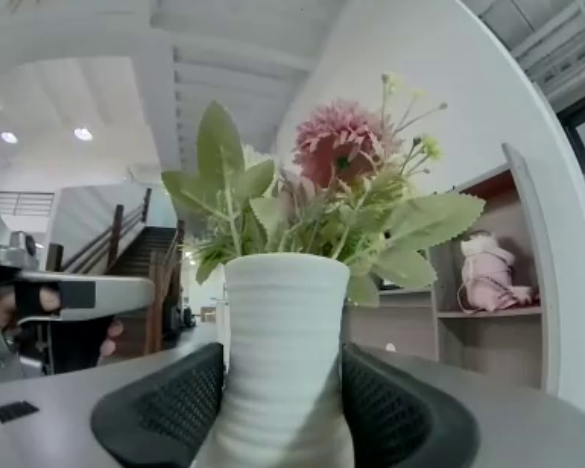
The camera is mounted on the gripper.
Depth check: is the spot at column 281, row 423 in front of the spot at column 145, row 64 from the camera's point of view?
Yes
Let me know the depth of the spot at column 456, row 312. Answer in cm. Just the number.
50
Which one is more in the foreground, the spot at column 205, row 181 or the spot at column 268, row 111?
spot at column 205, row 181
